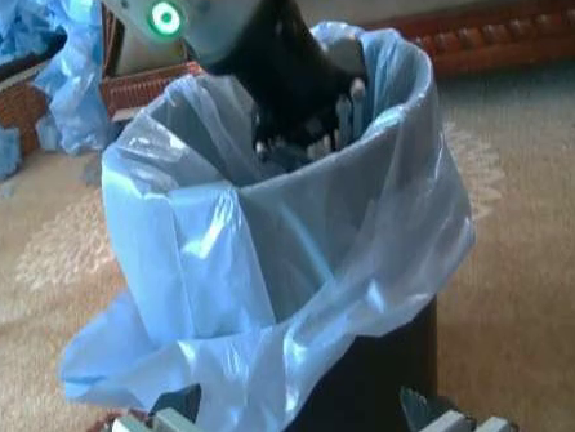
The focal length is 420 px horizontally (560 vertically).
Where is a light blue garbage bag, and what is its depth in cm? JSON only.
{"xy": [259, 267], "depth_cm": 20.7}
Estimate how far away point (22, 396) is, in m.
0.565
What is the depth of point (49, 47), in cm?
137.2
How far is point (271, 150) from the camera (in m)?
0.330
